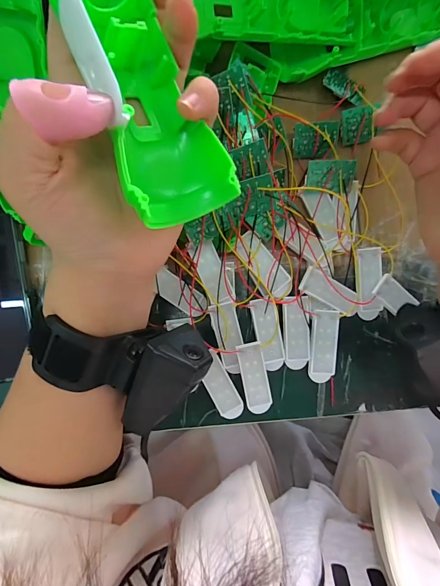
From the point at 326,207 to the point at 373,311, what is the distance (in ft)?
0.31

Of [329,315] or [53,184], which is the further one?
[329,315]

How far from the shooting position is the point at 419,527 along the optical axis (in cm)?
19.5

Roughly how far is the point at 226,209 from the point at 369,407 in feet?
0.64

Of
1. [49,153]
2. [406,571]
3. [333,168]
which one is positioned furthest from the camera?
[333,168]

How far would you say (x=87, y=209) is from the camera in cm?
13.5

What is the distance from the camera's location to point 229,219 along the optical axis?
23.7cm

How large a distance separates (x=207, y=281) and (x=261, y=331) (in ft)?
0.19

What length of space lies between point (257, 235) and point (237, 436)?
0.23m

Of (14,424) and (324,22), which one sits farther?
(324,22)

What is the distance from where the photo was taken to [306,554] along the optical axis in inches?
7.36

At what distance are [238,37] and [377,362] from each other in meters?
0.27

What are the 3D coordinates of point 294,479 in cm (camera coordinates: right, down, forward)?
(7.6, 19.0, 32.9)

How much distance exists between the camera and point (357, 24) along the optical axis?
260mm

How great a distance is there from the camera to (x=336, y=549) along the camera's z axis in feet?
0.70

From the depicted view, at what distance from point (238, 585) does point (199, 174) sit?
0.17 meters

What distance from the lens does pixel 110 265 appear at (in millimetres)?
156

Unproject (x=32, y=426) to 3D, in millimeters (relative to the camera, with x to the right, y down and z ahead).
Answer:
(-108, 77, 185)

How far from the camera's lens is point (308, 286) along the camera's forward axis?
0.25 metres

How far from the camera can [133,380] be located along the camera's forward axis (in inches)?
7.17

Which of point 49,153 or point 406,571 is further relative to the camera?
point 406,571

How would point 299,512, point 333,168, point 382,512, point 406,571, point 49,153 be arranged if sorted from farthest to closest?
point 333,168 > point 299,512 > point 382,512 > point 406,571 > point 49,153

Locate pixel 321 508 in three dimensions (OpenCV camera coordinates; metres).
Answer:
(0.069, 0.146, 0.219)
